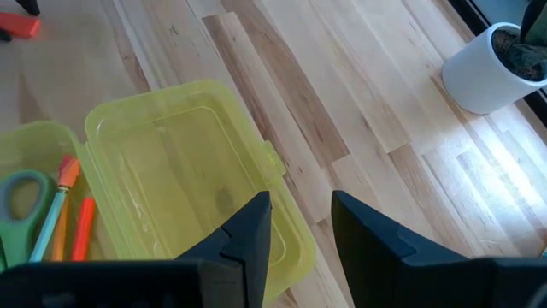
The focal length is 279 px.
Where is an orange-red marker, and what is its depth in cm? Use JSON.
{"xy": [83, 227], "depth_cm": 23.1}
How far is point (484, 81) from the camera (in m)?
0.35
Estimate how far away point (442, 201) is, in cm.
33.3
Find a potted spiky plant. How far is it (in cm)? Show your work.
Pixel: (490, 69)
Edges: (487, 30), (527, 94)
Size in the image = √((527 - 487)² + (94 - 30)²) = 75 px
Real size ≈ 9.5 cm
Depth = focal length × real size / size in the image = 279 × 9.5 / 75 = 35.3 cm
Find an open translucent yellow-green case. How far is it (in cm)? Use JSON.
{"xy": [189, 171], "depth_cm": 27.8}
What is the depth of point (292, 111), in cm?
33.0
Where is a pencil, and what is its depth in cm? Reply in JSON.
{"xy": [62, 184], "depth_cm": 23.6}
